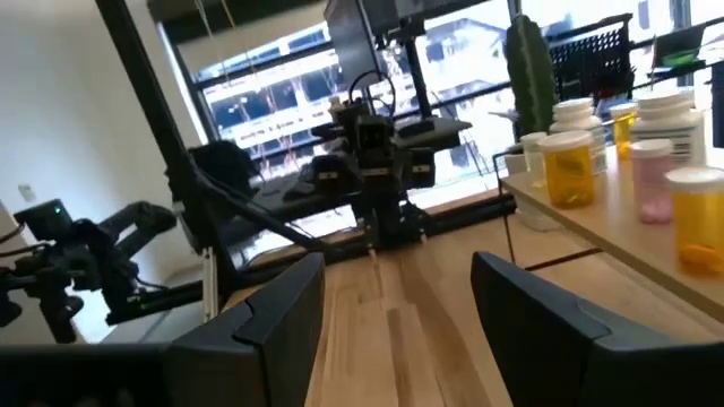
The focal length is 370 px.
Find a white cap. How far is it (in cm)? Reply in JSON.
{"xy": [657, 147], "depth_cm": 26.5}
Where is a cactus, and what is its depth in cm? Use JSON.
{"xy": [526, 45], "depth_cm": 59.1}
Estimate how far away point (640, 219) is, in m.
0.291
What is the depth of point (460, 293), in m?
0.526
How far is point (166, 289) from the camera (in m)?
0.814
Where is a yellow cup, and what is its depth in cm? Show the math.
Pixel: (563, 146)
Edge pixels: (565, 132), (568, 207)
Size in the image = √((568 − 565)² + (207 − 132)²) = 75 px
Real size ≈ 7.1 cm
Distance = focal length × real size ÷ size in the image = 370 × 7.1 ÷ 75 = 35.0 cm
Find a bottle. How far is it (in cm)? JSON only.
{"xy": [574, 117], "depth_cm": 39.8}
